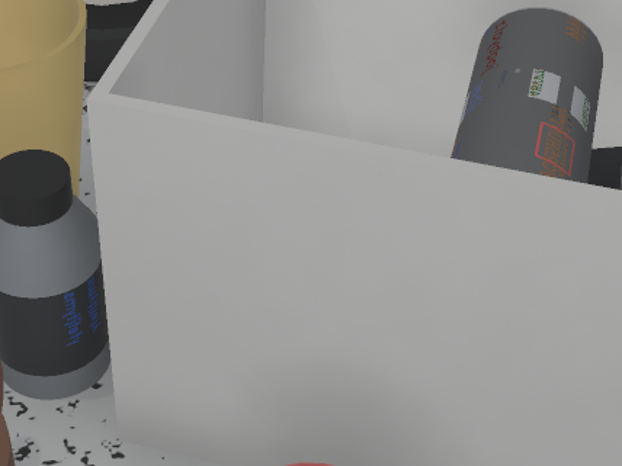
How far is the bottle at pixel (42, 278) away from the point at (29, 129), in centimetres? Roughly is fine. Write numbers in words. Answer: eight centimetres
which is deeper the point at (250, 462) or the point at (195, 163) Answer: the point at (250, 462)
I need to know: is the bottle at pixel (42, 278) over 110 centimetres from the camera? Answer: no
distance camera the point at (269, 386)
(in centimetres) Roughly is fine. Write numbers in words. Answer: forty-three centimetres
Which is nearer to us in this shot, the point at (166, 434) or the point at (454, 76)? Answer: the point at (166, 434)
